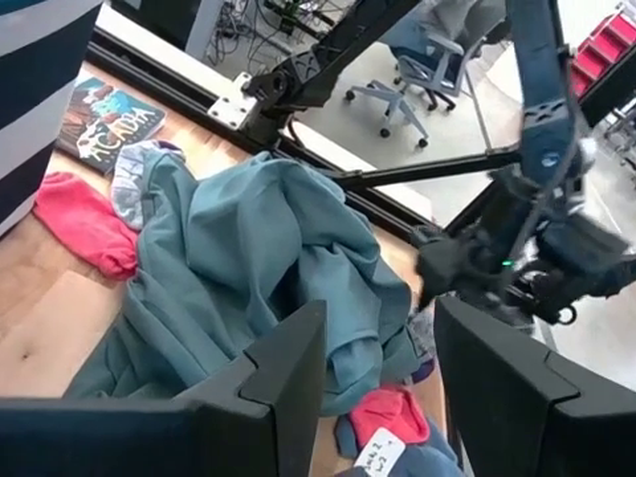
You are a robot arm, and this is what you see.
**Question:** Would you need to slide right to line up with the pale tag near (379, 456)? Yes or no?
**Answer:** Yes

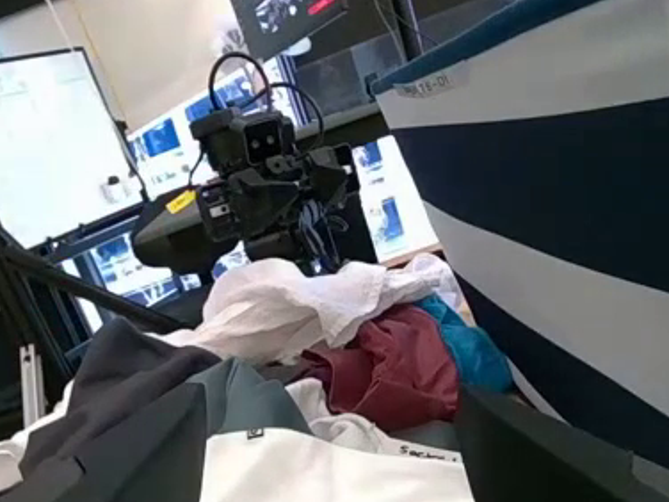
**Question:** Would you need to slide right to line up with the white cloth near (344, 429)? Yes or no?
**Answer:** Yes

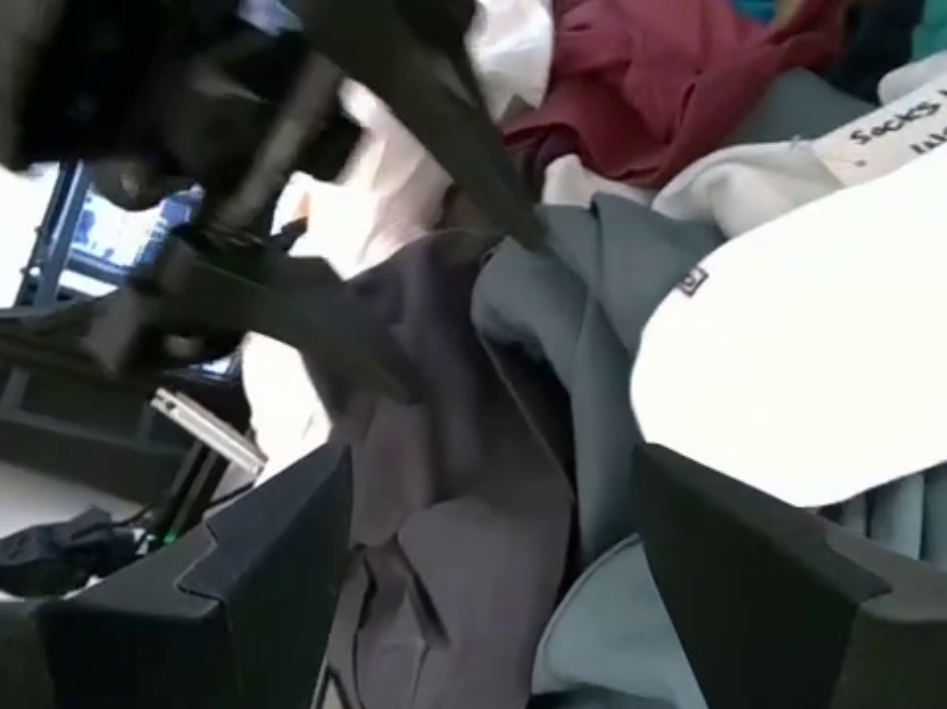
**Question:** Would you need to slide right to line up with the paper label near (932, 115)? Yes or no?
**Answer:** Yes

